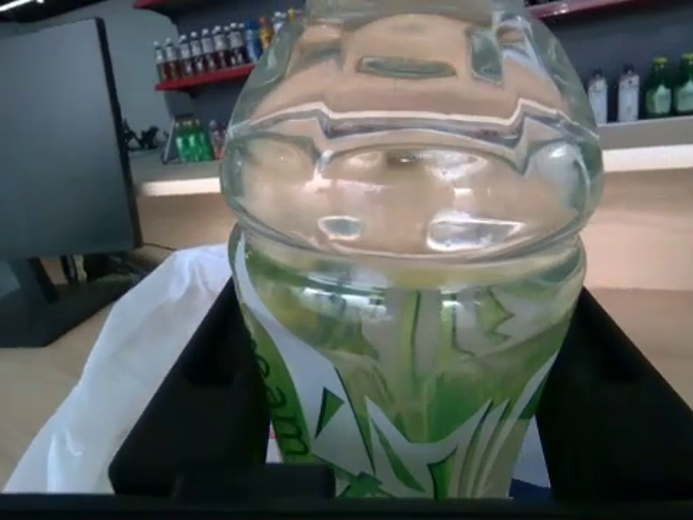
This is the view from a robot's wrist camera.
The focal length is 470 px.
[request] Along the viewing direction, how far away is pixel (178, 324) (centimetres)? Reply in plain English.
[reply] Looking through the camera, pixel (178, 324) is about 49.5 centimeters away.
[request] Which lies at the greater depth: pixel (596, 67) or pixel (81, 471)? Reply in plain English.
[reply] Comparing pixel (596, 67) with pixel (81, 471), the object at greater depth is pixel (596, 67).
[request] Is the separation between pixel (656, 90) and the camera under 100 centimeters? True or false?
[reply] False.
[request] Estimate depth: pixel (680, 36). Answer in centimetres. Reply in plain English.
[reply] The distance from the camera to pixel (680, 36) comes out to 160.1 centimeters.
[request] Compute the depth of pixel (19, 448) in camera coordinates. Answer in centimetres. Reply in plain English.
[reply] The range from the camera to pixel (19, 448) is 44.8 centimeters.
